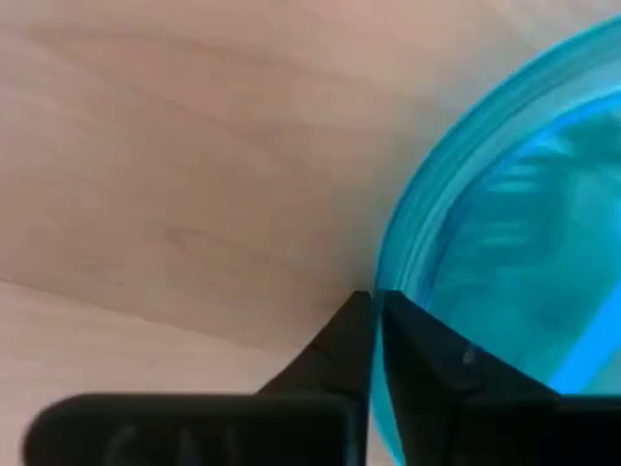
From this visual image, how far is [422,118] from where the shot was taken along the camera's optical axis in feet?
0.332

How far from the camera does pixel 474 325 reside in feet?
0.406

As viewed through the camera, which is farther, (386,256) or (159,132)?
(386,256)

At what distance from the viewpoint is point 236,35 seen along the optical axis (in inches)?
3.34

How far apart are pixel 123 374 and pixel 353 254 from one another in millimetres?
66

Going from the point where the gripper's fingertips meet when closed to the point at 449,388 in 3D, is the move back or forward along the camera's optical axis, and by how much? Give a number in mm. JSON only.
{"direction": "back", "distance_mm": 50}

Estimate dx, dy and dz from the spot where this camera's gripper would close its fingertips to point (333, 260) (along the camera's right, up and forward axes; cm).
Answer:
(-1.0, 1.2, 0.2)

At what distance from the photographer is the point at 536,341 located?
5.14 inches

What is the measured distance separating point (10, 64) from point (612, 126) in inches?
5.54

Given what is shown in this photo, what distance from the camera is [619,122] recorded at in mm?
110

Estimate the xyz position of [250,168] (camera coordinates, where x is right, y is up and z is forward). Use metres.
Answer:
(-0.013, 0.014, 0.096)

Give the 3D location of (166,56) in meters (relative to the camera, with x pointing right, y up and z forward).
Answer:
(-0.028, 0.035, 0.083)

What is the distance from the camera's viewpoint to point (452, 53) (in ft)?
0.318

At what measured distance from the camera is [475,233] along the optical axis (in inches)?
4.50

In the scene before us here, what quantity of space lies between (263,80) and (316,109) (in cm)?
1.3

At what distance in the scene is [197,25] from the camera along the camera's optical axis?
0.083 m

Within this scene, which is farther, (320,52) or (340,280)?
(340,280)

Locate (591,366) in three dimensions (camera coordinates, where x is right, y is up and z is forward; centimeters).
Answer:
(9.9, -4.7, 14.1)

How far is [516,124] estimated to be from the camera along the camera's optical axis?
10.6 cm

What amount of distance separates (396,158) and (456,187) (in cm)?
1.9

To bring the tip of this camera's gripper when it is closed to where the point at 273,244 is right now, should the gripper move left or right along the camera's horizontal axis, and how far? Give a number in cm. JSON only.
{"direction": "left", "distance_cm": 2.5}

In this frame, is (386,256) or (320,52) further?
(386,256)

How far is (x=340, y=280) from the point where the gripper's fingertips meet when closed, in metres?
0.011

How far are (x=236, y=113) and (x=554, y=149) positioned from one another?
84mm

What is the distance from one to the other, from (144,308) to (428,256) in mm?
74
